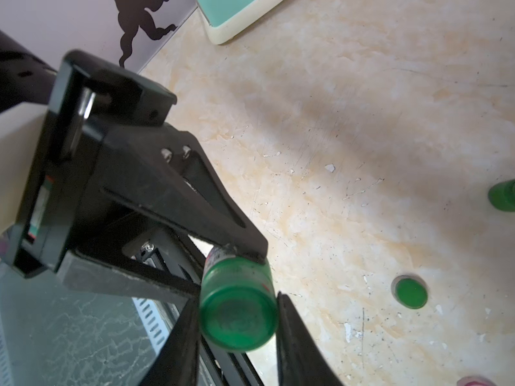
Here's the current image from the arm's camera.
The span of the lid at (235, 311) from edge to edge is 0.03m.
